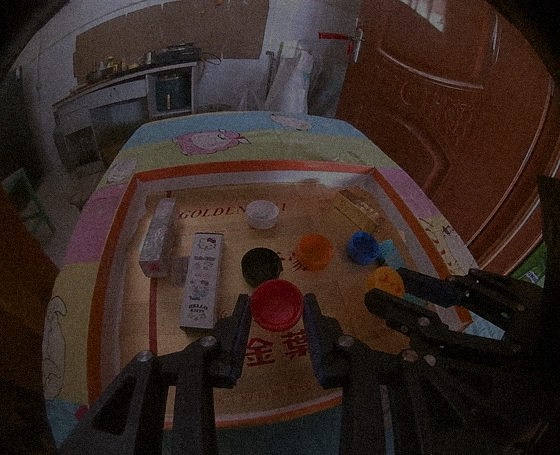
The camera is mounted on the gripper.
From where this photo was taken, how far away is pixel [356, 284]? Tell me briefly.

Around 173 millimeters.

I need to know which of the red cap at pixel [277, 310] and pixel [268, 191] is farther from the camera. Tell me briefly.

That would be pixel [268, 191].

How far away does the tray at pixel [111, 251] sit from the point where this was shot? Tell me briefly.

Depth: 137 millimeters.

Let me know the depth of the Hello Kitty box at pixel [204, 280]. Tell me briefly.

The Hello Kitty box at pixel [204, 280] sits about 144 millimeters away.

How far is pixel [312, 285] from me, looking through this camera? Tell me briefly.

Estimated at 167 millimeters.

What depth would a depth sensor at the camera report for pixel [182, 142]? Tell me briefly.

Approximately 308 millimeters.

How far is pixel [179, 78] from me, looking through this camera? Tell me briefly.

It's roughly 1039 millimeters from the lens.

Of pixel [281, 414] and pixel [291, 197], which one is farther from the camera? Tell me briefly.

Pixel [291, 197] is further.

